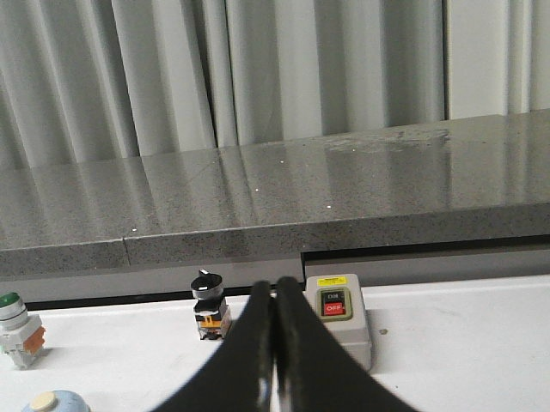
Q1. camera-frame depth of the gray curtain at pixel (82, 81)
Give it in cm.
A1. 114.0

